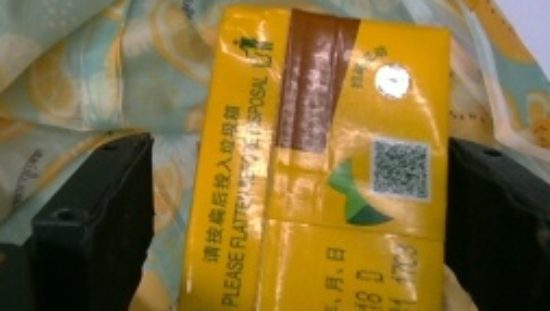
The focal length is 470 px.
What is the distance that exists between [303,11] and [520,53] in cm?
12.3

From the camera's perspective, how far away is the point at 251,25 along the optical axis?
78 millimetres

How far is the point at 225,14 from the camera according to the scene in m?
0.079

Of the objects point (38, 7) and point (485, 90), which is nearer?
point (38, 7)

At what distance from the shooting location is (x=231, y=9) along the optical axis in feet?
0.259

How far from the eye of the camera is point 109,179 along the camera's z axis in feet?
0.257

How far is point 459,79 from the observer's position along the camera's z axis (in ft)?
0.559

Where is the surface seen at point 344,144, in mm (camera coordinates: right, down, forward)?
(11, -2, 76)

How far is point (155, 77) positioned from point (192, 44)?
0.017 m

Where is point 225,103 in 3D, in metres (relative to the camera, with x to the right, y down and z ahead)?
(-0.008, -0.008, 0.075)

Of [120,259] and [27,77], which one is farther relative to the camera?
[27,77]

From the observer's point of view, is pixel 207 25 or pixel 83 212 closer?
pixel 83 212

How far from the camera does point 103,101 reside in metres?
0.155

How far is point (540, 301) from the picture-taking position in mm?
69

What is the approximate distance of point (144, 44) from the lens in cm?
15.7

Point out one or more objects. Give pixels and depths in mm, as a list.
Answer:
- yellow drink carton [331, 196]: 74 mm

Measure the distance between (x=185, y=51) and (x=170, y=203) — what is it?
55 millimetres
